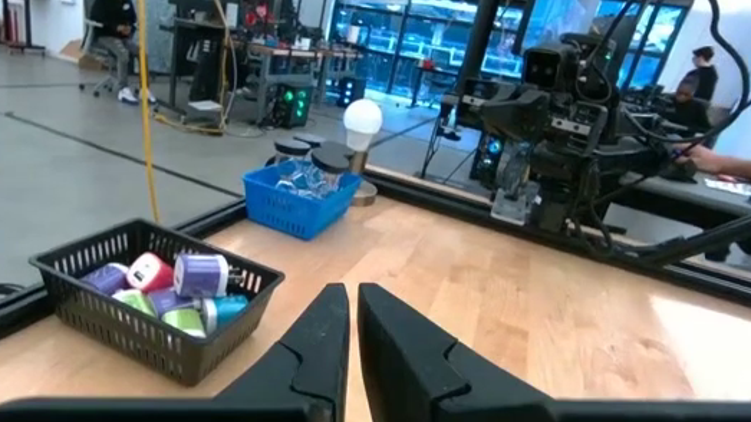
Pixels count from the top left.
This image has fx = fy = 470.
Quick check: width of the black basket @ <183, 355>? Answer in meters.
0.156 meters
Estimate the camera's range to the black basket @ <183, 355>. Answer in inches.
11.7 inches
